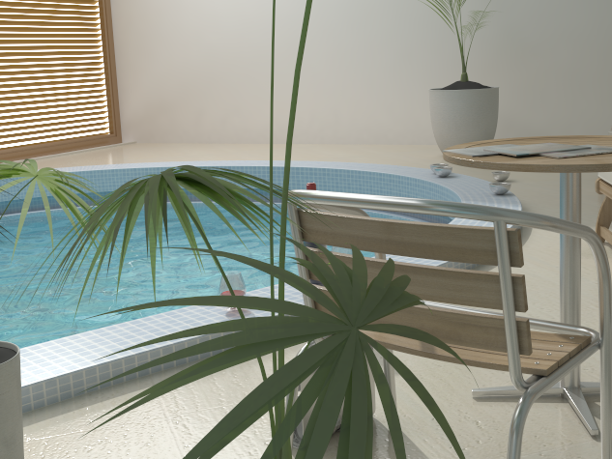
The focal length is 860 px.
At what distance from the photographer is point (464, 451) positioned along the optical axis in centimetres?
217

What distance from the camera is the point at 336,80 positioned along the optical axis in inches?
378

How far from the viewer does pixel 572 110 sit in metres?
8.48

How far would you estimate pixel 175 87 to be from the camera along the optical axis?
10602 mm

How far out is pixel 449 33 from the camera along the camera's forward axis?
29.2 ft

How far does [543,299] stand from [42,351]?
191cm

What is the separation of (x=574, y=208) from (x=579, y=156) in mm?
231

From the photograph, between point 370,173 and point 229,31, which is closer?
point 370,173

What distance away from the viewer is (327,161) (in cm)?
753

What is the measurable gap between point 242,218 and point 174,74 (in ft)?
30.6

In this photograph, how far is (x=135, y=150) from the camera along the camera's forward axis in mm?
10130

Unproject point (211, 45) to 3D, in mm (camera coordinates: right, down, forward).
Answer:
(-1134, -2204, 10252)

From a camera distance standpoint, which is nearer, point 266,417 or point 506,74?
point 266,417

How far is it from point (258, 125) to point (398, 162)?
278cm

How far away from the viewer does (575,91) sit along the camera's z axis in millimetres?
8433

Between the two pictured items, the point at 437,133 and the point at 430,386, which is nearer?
the point at 430,386

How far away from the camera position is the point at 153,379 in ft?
9.15

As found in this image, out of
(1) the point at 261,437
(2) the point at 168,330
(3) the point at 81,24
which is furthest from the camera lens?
(3) the point at 81,24

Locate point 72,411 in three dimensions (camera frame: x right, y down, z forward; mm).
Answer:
(-683, 533, 2569)

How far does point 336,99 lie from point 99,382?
23.8ft

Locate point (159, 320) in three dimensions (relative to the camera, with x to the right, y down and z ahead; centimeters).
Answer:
(-53, 33, 314)

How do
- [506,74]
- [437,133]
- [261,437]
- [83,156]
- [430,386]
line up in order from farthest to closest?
1. [83,156]
2. [506,74]
3. [437,133]
4. [430,386]
5. [261,437]

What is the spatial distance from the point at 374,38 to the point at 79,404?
731cm
